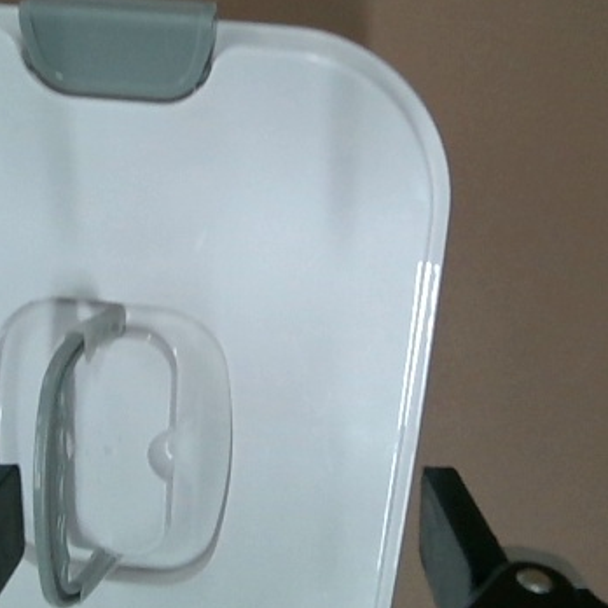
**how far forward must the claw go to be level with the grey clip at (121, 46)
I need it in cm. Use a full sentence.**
The forward offset of the grey clip at (121, 46) from the gripper's fingertips along the approach axis is 6.7 centimeters.

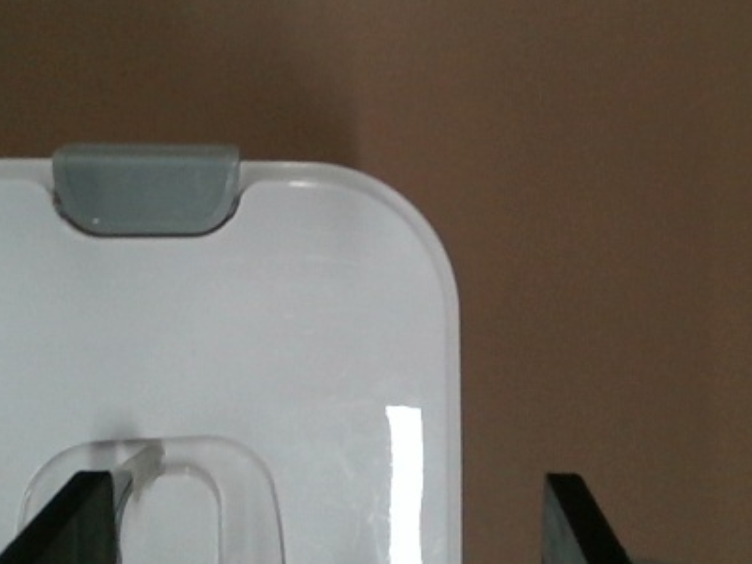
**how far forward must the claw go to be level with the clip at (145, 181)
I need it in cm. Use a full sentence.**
The forward offset of the clip at (145, 181) from the gripper's fingertips along the approach axis is 10.0 centimeters.

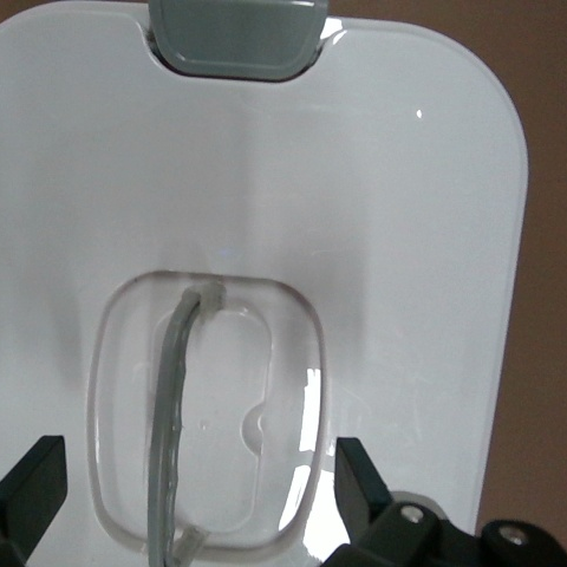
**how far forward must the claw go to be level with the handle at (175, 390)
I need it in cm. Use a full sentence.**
The forward offset of the handle at (175, 390) from the gripper's fingertips along the approach axis is 2.1 centimeters.

